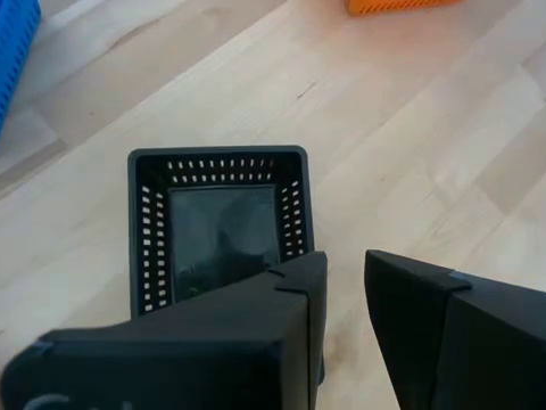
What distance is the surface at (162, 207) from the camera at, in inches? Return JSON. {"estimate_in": 10.6}
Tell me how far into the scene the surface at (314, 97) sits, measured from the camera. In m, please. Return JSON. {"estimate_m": 0.324}
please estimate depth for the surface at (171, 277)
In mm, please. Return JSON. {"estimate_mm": 272}
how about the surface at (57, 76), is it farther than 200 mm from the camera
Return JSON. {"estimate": true}
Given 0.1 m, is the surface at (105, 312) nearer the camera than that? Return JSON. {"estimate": false}
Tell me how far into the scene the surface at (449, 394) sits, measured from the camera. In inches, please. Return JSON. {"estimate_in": 2.0}
